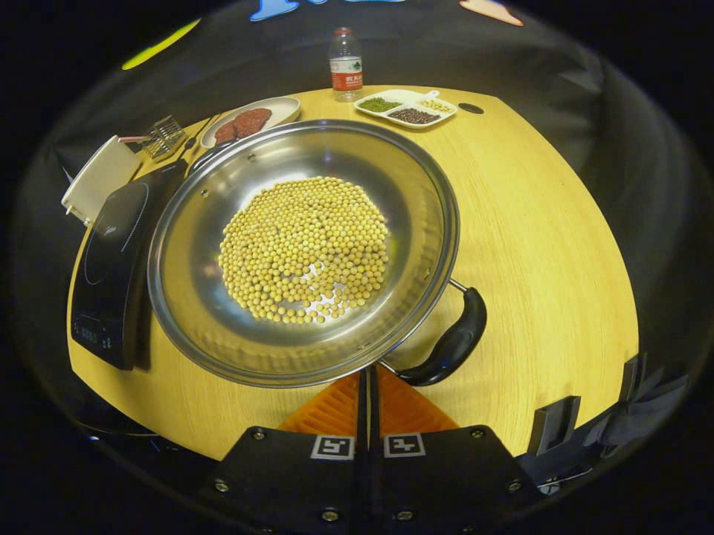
The z-distance from the camera to the wide steel pot seen at (191, 297) is 17.2 cm.
From the wide steel pot seen at (191, 297) to the wooden table seen at (541, 245) it is 35.3 cm.
Of the two, the surface at (255, 171) and the surface at (315, 106), the one nearest the camera is the surface at (255, 171).
